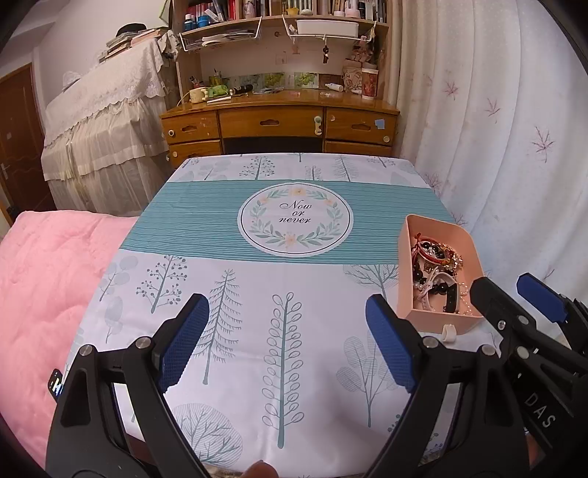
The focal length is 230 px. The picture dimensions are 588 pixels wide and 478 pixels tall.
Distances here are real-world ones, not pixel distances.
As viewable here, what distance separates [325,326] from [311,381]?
0.069m

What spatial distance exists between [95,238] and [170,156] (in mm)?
702

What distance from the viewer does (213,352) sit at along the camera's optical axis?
0.733 feet

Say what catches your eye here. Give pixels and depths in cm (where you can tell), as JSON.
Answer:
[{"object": "pink quilt", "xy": [44, 279]}, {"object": "jewelry", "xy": [437, 272], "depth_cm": 25.2}, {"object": "wooden desk", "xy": [279, 125], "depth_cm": 95.3}]

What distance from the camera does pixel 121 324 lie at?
23.6 centimetres

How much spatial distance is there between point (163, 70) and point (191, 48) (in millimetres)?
212

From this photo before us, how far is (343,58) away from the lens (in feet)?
3.555

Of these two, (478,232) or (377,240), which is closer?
(377,240)

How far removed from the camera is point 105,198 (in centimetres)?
117.3

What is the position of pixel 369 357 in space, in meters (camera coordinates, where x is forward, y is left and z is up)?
(0.214, -0.092, -0.143)

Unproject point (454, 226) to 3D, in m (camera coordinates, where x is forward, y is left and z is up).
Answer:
(0.302, -0.278, 0.007)

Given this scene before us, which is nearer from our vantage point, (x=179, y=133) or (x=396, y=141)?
(x=396, y=141)

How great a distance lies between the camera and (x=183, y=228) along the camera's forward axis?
15.00 inches

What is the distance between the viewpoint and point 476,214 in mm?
475

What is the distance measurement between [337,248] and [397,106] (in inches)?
36.61

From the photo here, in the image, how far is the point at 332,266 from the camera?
31.4 centimetres

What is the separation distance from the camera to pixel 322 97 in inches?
38.09
